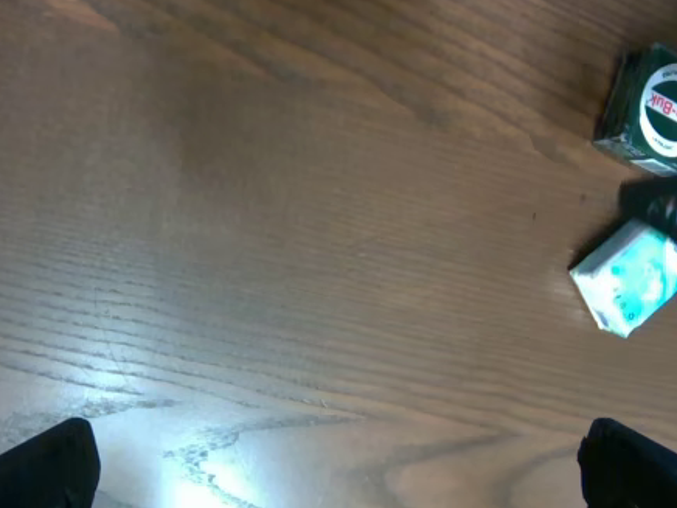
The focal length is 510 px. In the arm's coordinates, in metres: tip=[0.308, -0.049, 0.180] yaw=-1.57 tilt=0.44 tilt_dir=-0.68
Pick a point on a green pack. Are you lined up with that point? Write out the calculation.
Green pack: pixel (652, 129)
Spot straight below the gripper: (232, 291)
Error right in the picture ≈ 0.251 m
Error up in the picture ≈ 0.096 m
Picture right, in the arm's axes = (cos(yaw), sin(yaw)) = (cos(-1.57), sin(-1.57)) = (0.001, -1.000)
Picture up, in the arm's axes = (-sin(yaw), cos(yaw)) = (1.000, 0.001)
Move = error right × picture right + error up × picture up = 0.251 × (0.001, -1.000) + 0.096 × (1.000, 0.001) = (0.096, -0.251) m
New position = tip + move = (0.308, -0.049) + (0.096, -0.251) = (0.404, -0.300) m
Distance to move = √(0.096² + (-0.251)²) = 0.269 m
Lined up (within 0.02 m)? 0.269 ≥ 0.02, so no
